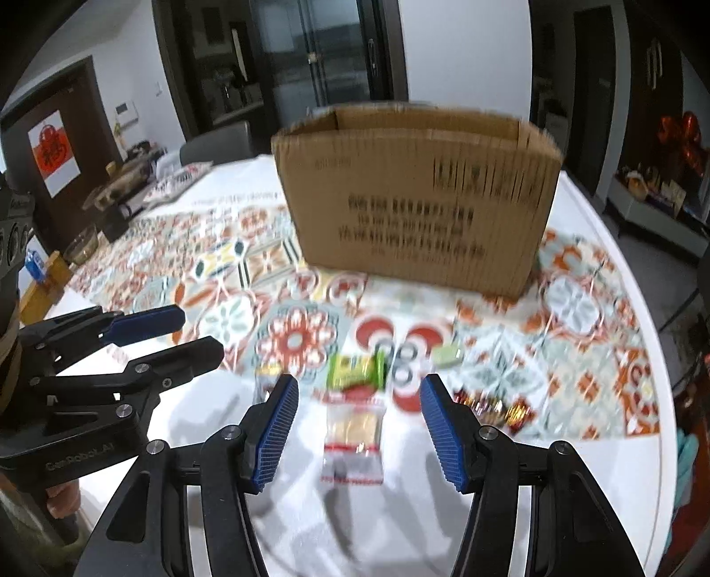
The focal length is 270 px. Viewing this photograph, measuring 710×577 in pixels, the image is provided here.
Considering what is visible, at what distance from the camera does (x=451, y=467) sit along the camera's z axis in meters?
0.076

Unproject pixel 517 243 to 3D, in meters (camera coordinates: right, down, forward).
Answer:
(0.129, -0.051, 0.193)

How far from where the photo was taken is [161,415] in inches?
8.11

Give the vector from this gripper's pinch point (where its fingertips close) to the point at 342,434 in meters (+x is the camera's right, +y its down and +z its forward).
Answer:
(-0.013, 0.055, 0.051)

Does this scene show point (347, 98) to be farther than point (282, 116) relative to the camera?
No

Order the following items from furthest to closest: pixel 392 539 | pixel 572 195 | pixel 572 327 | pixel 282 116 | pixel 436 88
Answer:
pixel 282 116, pixel 436 88, pixel 572 195, pixel 572 327, pixel 392 539

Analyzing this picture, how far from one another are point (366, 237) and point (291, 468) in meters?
0.205

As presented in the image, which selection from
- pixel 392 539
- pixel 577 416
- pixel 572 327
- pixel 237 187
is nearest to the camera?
pixel 392 539

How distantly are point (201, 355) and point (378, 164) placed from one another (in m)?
0.173

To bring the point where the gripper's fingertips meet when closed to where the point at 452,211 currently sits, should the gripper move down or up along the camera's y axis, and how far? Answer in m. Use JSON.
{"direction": "up", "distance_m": 0.110}

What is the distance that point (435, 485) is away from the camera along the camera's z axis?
15.4cm

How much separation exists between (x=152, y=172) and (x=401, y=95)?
1129 millimetres

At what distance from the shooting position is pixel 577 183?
1.947m

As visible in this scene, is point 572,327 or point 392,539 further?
point 572,327

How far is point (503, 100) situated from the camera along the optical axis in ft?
2.865

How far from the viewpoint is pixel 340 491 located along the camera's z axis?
15.9cm

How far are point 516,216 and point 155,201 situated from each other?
0.866m

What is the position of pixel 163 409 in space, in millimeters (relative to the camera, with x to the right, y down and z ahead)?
(-198, 105, 211)

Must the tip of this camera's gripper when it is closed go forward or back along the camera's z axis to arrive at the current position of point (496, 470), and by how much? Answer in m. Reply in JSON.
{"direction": "back", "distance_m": 0.068}

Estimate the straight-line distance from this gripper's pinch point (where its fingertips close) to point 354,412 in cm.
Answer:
7.6

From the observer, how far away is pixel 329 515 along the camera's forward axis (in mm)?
147

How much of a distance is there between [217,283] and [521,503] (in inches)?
15.53

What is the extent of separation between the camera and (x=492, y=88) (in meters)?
0.848

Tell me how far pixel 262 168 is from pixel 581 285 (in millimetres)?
704

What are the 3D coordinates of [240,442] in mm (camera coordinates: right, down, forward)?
(-38, 44, 74)

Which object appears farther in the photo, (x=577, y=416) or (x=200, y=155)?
(x=200, y=155)

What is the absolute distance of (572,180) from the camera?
1995 mm
